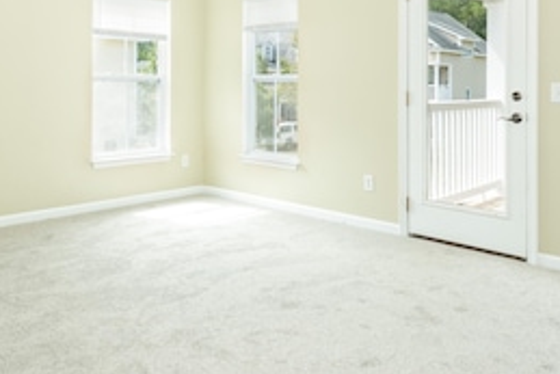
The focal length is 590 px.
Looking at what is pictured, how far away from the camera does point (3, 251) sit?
157 inches

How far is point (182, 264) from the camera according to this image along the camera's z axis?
3908 millimetres

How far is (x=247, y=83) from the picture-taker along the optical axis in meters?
5.72

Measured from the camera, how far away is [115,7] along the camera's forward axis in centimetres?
518

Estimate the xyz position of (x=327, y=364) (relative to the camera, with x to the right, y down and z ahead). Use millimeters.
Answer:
(173, 710, 2693)

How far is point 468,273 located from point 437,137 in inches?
45.4

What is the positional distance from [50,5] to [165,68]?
1346mm

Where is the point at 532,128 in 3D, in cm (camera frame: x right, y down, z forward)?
(159, -41, 403)

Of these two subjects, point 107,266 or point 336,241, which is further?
point 336,241

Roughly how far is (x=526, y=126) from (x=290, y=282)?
1835 mm

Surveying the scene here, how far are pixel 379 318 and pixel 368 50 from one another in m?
2.35

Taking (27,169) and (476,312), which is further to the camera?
(27,169)

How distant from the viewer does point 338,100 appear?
5.04 m

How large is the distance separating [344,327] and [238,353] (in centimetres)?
59

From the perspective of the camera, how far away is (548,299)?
3574 millimetres

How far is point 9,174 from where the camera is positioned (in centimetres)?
464

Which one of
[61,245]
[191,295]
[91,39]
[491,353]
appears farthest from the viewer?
[91,39]

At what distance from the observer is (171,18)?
18.5 feet

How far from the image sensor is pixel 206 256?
13.5 feet

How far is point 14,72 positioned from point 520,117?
3.77m

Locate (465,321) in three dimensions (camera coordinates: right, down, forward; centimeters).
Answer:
(88, 62, 322)

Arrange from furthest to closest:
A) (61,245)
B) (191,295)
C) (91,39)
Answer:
(91,39) > (61,245) > (191,295)

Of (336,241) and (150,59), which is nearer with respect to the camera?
(336,241)
